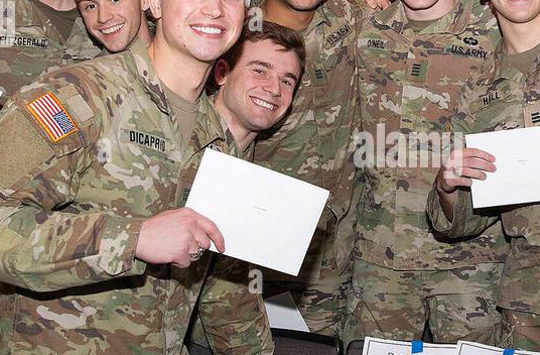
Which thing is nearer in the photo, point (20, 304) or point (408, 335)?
point (20, 304)

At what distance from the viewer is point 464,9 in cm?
281

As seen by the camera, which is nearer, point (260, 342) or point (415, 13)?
point (260, 342)

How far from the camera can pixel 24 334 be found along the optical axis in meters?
1.84

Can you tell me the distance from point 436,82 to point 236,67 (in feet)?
2.12

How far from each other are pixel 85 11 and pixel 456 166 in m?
1.37

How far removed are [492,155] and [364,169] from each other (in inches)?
28.7

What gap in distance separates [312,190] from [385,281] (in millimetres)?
1109

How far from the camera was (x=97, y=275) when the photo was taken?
1625 millimetres

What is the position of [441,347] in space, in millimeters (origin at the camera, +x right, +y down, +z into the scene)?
(396, 394, 2104)

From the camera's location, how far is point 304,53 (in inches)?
102

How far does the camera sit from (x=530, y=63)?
96.5 inches

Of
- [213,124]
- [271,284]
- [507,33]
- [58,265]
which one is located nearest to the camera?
[58,265]

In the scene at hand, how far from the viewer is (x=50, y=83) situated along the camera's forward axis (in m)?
1.85

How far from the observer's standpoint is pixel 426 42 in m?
2.80

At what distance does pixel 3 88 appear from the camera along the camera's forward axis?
119 inches

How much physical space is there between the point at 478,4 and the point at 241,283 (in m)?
1.21

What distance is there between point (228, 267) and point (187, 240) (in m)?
0.60

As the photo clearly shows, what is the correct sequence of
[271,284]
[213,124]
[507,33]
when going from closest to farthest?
[213,124], [507,33], [271,284]

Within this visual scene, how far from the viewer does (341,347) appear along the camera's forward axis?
2289mm

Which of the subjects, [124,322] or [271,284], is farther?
[271,284]

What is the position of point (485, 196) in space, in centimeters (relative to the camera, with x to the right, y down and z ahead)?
(54, 5, 228)

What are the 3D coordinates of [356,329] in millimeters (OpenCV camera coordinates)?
(270, 476, 2888)
